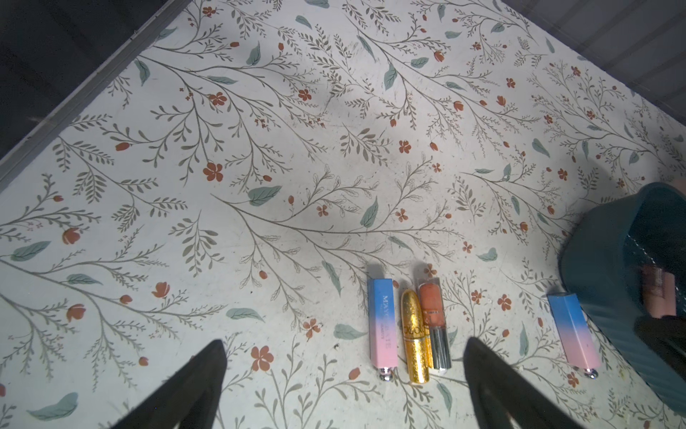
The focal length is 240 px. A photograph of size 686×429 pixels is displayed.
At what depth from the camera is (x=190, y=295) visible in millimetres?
203

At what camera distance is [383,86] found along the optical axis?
300 millimetres

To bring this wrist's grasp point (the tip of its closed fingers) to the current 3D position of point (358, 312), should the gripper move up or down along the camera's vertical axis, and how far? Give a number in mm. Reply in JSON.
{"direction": "down", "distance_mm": 38}

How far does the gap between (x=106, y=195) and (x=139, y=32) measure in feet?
0.719

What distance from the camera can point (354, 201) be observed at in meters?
0.256

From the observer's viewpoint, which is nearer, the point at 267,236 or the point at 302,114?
the point at 267,236

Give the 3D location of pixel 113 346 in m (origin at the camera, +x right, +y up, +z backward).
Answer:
(-0.175, -0.095, -0.184)

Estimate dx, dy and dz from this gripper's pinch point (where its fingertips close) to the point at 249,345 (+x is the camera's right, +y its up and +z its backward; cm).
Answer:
(-7.9, -5.3, -10.8)

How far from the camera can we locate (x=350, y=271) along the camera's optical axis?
0.778ft

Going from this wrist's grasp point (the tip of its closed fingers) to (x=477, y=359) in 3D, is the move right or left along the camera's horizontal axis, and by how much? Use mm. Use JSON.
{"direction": "right", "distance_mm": 48}

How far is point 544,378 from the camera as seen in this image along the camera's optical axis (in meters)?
0.255

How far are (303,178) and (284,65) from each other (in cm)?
13.0

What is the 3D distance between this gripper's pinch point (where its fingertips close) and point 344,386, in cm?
14.8

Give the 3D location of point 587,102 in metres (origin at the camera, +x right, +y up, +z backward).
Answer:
(0.389, 0.166, -0.382)

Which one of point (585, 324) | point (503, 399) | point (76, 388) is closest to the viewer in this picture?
point (503, 399)

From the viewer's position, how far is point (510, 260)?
0.280 metres

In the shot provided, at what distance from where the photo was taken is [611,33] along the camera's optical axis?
1.252ft

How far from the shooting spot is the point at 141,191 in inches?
8.40

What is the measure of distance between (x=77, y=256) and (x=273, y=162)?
17.2 cm

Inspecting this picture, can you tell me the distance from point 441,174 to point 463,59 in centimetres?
18.0

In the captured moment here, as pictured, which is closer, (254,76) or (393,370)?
(393,370)

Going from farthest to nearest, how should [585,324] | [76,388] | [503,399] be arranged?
[585,324]
[76,388]
[503,399]

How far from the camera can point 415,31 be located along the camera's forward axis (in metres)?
0.335

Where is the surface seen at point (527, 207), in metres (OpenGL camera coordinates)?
(0.233, 0.007, -0.304)

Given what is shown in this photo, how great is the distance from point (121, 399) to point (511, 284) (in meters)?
0.371

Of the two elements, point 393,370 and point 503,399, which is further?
point 393,370

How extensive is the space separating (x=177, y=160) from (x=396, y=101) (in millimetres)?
247
